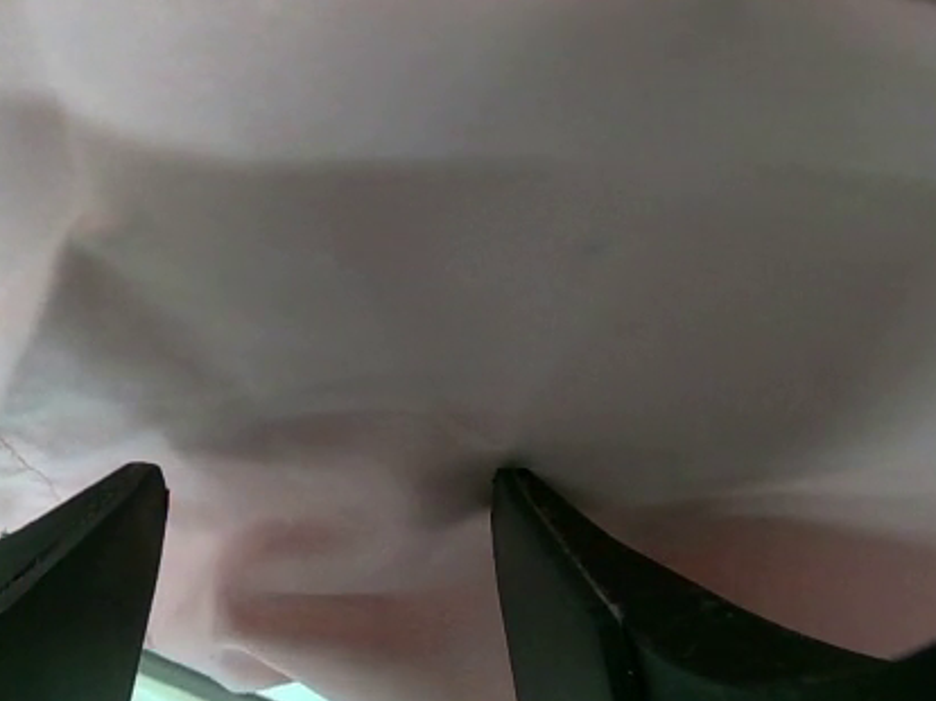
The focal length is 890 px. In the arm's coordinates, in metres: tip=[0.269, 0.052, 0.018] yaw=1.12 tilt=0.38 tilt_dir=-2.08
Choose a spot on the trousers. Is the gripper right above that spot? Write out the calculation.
Trousers: at (442, 175)
Where the gripper would land: (331, 471)
Gap right in the picture ≈ 0.014 m
Gap up in the picture ≈ 0.062 m
Picture right, in the arm's axes = (cos(yaw), sin(yaw)) = (cos(1.12), sin(1.12)) = (0.436, 0.900)
Picture up, in the arm's axes = (-sin(yaw), cos(yaw)) = (-0.900, 0.436)
Move = gap right × picture right + gap up × picture up = 0.014 × (0.436, 0.900) + 0.062 × (-0.900, 0.436) = (-0.050, 0.040) m
Goal = tip + move = (0.269, 0.052) + (-0.050, 0.040) = (0.219, 0.092) m
Length of the move = √((-0.050)² + 0.040²) = 0.064 m
Lined up (within 0.02 m)? 0.064 ≥ 0.02, so no
